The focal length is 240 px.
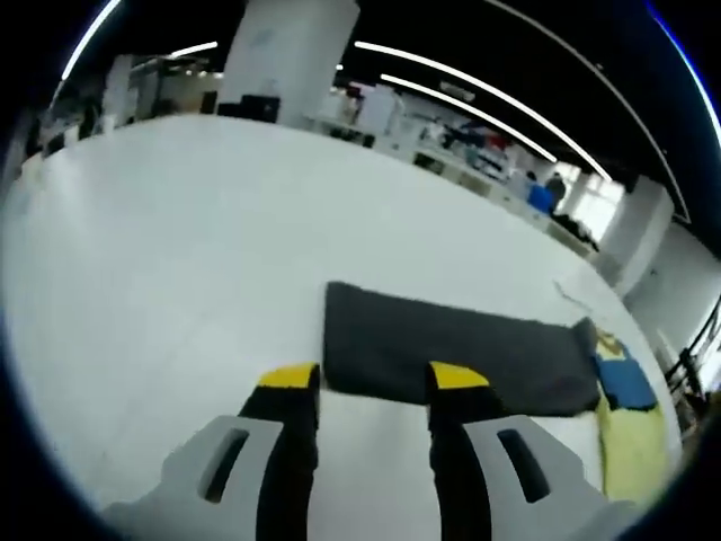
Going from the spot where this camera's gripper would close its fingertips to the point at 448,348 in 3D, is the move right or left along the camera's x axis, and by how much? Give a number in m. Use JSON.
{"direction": "right", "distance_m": 0.064}

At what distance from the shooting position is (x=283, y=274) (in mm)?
184

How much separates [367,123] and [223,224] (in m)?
2.131

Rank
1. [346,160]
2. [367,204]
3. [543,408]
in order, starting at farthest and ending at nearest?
1. [346,160]
2. [367,204]
3. [543,408]

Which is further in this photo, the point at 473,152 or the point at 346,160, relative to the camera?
the point at 473,152

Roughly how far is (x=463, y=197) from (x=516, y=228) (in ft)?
0.665

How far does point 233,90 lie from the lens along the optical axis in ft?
5.441

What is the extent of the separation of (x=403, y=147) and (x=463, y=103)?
4225 millimetres

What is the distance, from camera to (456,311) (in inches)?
8.47

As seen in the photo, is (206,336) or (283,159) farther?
(283,159)

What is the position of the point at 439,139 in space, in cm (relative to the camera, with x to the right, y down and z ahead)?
(168.3, -304.2, 507.6)

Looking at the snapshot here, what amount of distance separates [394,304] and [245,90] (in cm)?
262.6

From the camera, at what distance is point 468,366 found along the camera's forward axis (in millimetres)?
162

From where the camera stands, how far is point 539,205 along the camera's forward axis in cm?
208.0

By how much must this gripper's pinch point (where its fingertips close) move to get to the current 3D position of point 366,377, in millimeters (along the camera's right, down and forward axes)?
(0, 16, 6)

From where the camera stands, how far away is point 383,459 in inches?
3.72

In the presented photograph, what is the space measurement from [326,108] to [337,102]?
0.127 meters

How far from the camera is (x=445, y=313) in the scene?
207mm

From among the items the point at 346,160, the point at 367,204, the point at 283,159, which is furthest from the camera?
the point at 346,160

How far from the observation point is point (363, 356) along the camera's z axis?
0.142m

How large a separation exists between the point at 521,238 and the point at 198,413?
2.397 ft

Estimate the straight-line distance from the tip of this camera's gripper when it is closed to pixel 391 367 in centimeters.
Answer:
2.8

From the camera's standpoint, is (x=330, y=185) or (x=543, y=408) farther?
(x=330, y=185)

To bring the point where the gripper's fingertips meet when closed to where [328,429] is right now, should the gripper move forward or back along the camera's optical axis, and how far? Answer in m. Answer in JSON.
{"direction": "back", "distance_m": 0.023}

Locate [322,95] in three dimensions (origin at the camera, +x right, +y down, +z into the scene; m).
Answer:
(-0.458, -1.621, 1.843)

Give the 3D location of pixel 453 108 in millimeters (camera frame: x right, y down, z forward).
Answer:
(2025, -3806, 4696)

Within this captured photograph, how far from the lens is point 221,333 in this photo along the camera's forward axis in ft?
0.406
